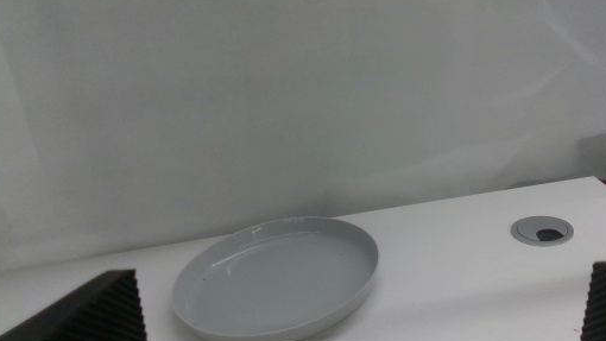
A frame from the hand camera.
Lateral shift needed to align the end effector with the grey bowl seen at [277, 278]?
Answer: 0.072 m to the left
How far should I advance the hand so its fingertips are level with the grey bowl seen at [277, 278]?
Answer: ~0.333 m
